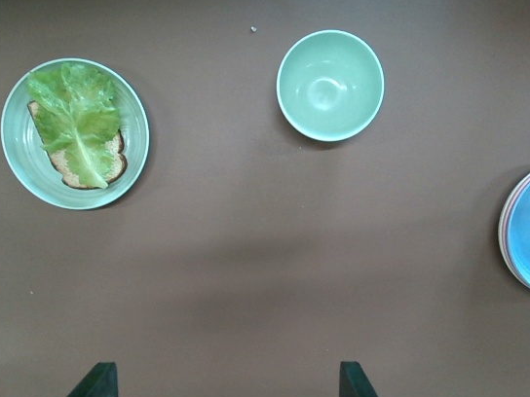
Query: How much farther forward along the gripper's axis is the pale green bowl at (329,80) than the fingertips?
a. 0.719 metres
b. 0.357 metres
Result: b.
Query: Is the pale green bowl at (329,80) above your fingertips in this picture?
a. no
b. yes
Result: b.
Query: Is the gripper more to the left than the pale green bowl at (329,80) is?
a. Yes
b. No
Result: a.
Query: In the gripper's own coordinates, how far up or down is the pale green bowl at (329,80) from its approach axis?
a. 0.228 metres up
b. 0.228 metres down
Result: a.
